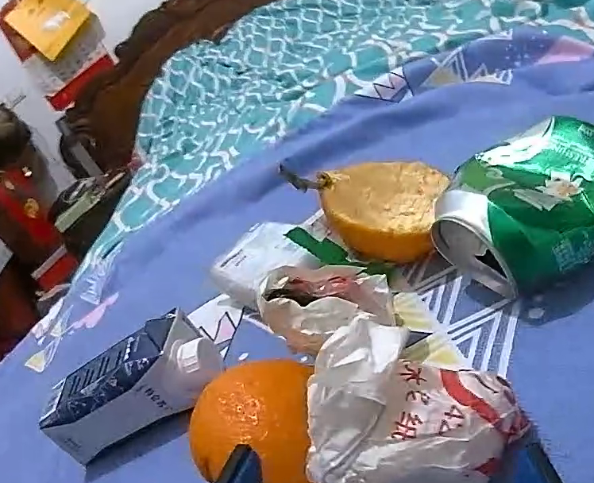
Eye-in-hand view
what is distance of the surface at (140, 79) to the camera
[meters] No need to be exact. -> 2.15 m
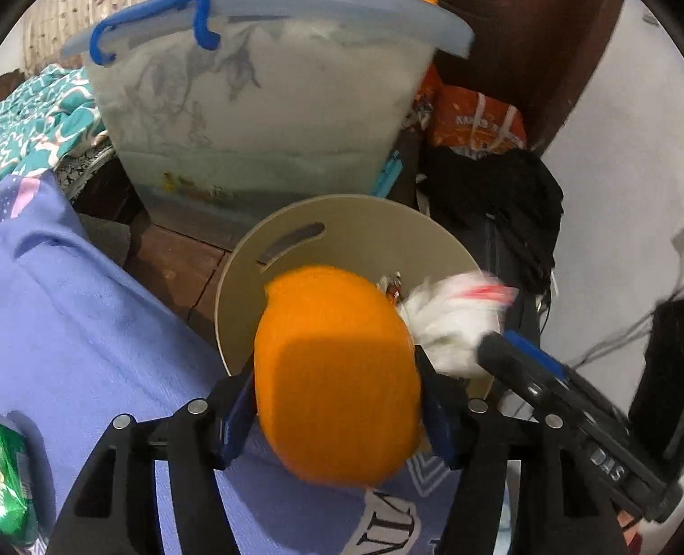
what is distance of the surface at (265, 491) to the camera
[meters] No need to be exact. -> 0.10 m
